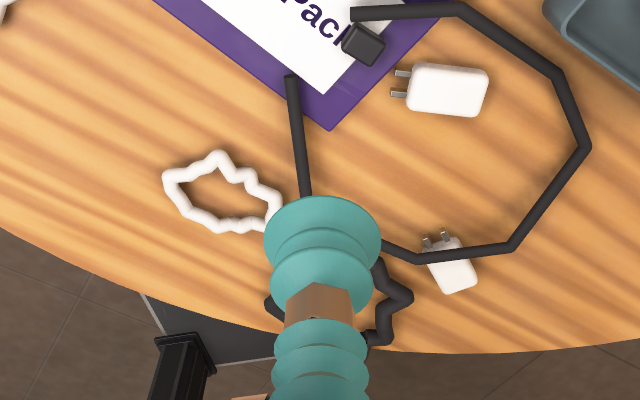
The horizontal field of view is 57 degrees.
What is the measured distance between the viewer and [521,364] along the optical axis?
1.716m

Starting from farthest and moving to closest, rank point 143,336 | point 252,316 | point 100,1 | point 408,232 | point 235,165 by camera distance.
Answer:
point 143,336
point 252,316
point 408,232
point 235,165
point 100,1

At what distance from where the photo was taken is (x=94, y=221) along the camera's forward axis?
0.506 meters

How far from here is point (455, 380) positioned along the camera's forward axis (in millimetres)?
1763

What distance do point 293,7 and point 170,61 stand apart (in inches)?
3.88

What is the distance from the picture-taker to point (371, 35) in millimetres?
389

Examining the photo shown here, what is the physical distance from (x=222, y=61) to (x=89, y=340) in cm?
147.7

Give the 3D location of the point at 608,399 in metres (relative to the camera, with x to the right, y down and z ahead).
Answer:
(0.886, 0.613, 1.808)

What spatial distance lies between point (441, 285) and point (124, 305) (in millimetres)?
1265

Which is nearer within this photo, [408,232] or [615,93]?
[615,93]

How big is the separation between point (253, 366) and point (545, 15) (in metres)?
1.524

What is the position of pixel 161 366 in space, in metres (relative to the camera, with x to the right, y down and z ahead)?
(-0.332, 0.349, 1.234)

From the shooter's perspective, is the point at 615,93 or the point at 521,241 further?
the point at 521,241

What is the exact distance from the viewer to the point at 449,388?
1786 millimetres

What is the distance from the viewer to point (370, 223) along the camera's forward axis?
0.120 meters

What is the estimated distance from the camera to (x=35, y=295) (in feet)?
5.169

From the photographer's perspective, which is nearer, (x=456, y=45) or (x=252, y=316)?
(x=456, y=45)

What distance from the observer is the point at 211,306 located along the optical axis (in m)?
0.565

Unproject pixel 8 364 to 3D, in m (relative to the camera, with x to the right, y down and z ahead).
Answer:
(-0.924, 0.488, 1.746)

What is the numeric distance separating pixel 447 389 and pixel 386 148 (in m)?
1.503

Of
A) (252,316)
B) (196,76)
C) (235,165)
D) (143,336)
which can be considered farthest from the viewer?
(143,336)

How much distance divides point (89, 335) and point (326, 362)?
1742mm

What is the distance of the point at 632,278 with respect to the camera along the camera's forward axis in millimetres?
537
